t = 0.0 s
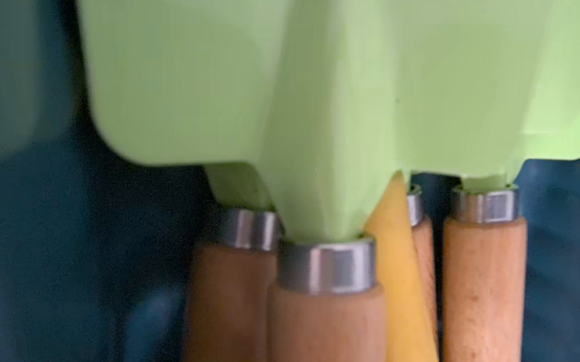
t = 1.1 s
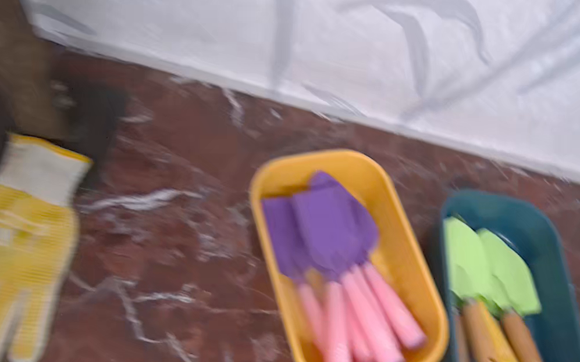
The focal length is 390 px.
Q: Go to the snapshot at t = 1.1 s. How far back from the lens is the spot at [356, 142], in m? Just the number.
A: 0.563
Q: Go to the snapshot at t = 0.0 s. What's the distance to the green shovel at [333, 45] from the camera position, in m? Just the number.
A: 0.065
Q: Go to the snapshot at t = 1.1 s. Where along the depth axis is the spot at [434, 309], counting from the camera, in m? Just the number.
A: 0.382
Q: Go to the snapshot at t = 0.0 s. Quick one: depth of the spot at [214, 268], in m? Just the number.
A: 0.087
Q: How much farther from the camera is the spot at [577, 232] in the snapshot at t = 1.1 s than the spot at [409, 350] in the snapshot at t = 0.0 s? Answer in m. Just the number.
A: 0.464
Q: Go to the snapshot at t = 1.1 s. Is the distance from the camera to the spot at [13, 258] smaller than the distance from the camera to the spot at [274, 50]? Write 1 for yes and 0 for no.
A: 1
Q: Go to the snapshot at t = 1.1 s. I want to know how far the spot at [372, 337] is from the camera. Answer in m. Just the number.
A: 0.370
